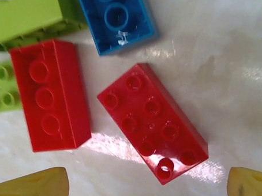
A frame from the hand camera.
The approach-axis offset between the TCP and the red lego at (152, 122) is 4 cm.
